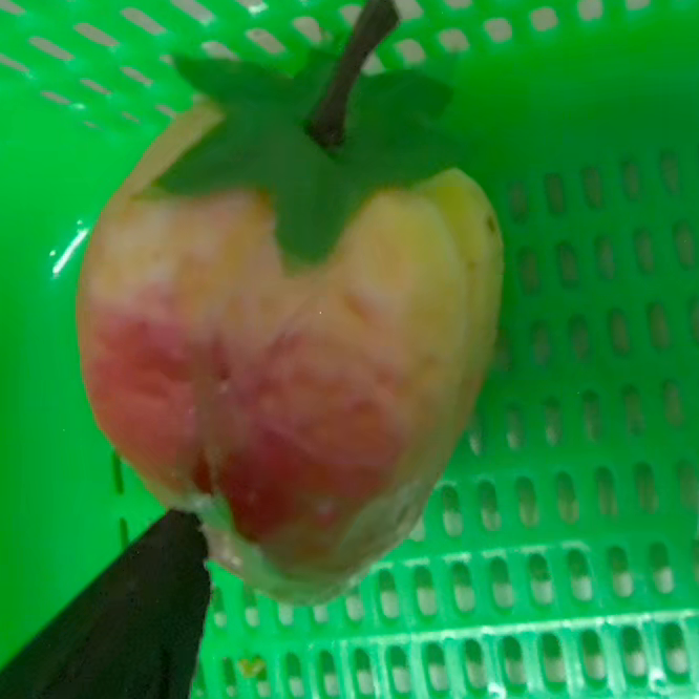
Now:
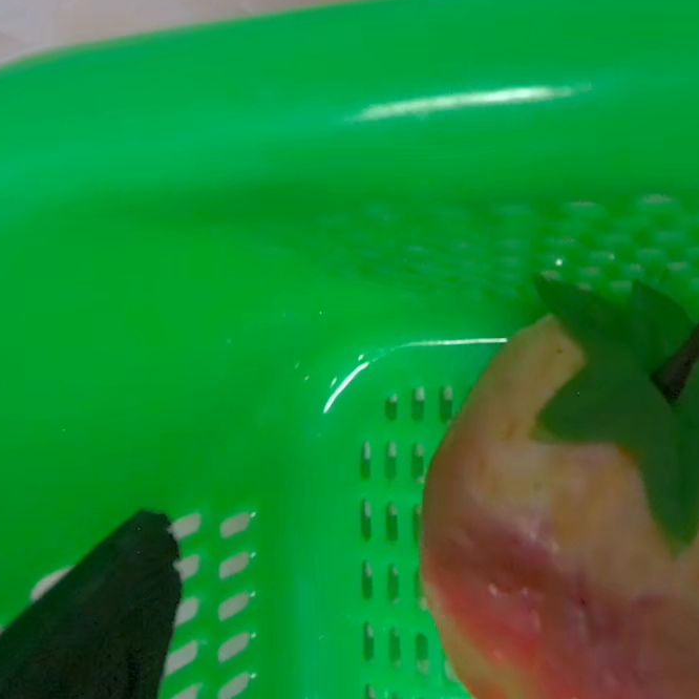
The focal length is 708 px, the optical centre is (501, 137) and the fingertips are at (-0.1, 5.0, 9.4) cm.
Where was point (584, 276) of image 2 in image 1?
[251, 58]
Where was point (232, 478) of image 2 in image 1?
out of view
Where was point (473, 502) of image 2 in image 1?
[98, 301]
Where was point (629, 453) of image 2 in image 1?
[264, 197]
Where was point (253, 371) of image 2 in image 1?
out of view
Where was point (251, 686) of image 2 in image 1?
out of view
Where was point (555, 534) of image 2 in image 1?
[182, 303]
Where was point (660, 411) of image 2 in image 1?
[307, 154]
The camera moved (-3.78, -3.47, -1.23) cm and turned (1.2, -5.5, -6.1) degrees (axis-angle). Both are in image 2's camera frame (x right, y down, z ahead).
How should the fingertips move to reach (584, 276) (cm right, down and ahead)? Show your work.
In image 1: (251, 58)
Lens distortion: small
Corrected for the turn = (251, 58) rotated by (-1.2, 5.5, 6.1) degrees = (334, 53)
Disparity in x = 334 - 584 = -250 px
Pixels from centre = 334 - 501 = -167 px
Depth = (focal length · move right - pixels from centre · move ahead) / disparity = (708 · (-3.78) - (-167) · (-1.23)) / (-250) = (-2676.24 - 205.41) / (-250) = -2881.65 / (-250) = 11.5 cm
Right of the camera ≈ 1.3 cm
Down from the camera ≈ 2.1 cm
From the fingertips = (right, down, depth) - fingertips = (1.3, 2.1, 11.5) - (-0.1, 5.0, 9.4) = (1.4, -2.9, 2.1) cm
Between the fingers? no
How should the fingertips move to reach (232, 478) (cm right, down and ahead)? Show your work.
In image 1: out of view, so can't triangulate
Depth by eye ≈ 14.5 cm
Right of the camera ≈ -5.5 cm
Down from the camera ≈ 6.5 cm
From the fingertips = (right, down, depth) - fingertips = (-5.5, 6.5, 14.5) - (-0.1, 5.0, 9.4) = (-5.4, 1.5, 5.1) cm
Between the fingers? no
